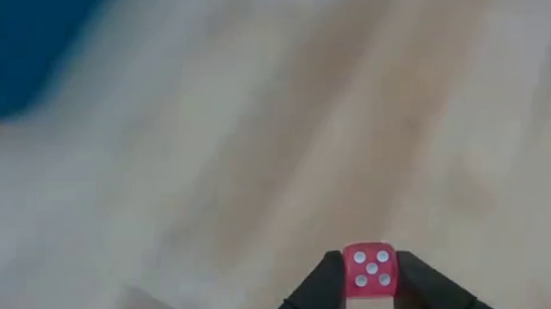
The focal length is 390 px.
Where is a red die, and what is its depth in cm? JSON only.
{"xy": [371, 266], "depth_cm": 10.1}
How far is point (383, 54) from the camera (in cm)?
20.2
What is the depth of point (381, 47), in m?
0.204
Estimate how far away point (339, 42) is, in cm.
20.3
